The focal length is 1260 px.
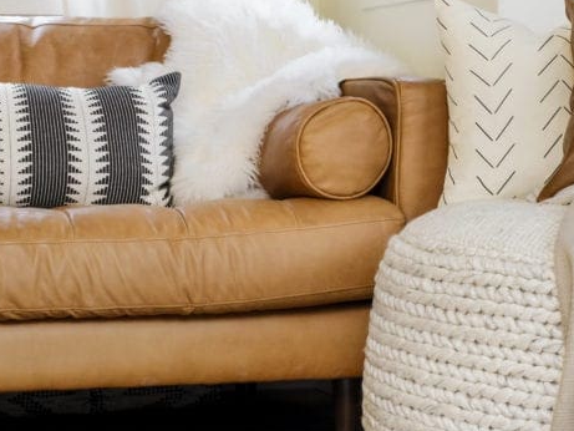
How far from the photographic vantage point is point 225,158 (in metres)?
2.77

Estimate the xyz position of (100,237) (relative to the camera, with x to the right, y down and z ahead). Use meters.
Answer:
(-0.35, 0.04, 2.36)

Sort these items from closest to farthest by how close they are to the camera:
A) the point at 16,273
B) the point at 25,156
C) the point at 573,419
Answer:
the point at 573,419
the point at 16,273
the point at 25,156

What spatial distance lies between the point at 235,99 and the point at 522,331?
111cm

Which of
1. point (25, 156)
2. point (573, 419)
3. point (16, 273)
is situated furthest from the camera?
point (25, 156)

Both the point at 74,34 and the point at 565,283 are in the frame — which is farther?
the point at 74,34

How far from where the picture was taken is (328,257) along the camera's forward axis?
2428mm

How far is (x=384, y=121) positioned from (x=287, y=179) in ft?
0.76

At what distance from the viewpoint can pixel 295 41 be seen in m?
3.06

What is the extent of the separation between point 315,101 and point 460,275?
75 centimetres

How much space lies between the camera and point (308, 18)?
3.14 meters

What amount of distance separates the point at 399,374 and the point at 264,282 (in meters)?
0.37

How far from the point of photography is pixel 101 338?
2.38 meters

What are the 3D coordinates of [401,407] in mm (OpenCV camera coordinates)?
(191, 322, 2125)

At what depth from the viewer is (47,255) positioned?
7.64 feet

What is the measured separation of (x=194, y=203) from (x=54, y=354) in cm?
44

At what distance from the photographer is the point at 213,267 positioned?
2.37m

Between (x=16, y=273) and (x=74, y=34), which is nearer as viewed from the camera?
(x=16, y=273)

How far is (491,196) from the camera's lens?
8.36 ft

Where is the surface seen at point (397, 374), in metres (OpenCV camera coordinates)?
(0.19, 0.27, 2.15)

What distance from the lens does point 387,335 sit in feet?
7.21

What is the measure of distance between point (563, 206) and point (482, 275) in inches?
12.8
